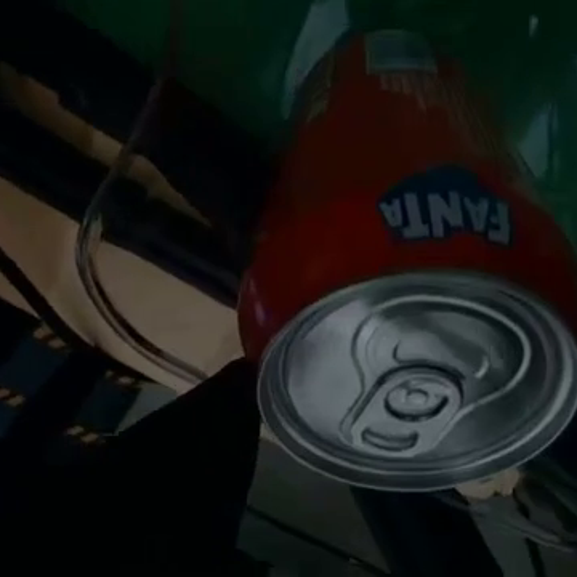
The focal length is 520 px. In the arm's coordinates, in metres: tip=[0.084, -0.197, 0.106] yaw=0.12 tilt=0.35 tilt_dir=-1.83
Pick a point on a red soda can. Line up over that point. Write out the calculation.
Red soda can: pixel (411, 310)
Where the gripper would land: (401, 383)
Error right in the image ≈ 0.001 m
Error up in the image ≈ 0.028 m
Image right, in the arm's axes = (cos(yaw), sin(yaw)) = (cos(0.12), sin(0.12)) = (0.993, 0.120)
Image up, in the arm's axes = (-sin(yaw), cos(yaw)) = (-0.120, 0.993)
Move = error right × image right + error up × image up = 0.001 × (0.993, 0.120) + 0.028 × (-0.120, 0.993) = (-0.002, 0.028) m
Goal = tip + move = (0.084, -0.197) + (-0.002, 0.028) = (0.082, -0.169) m
Distance to move = √((-0.002)² + 0.028²) = 0.028 m
Lined up before moving (within 0.02 m)? 0.028 ≥ 0.02, so no
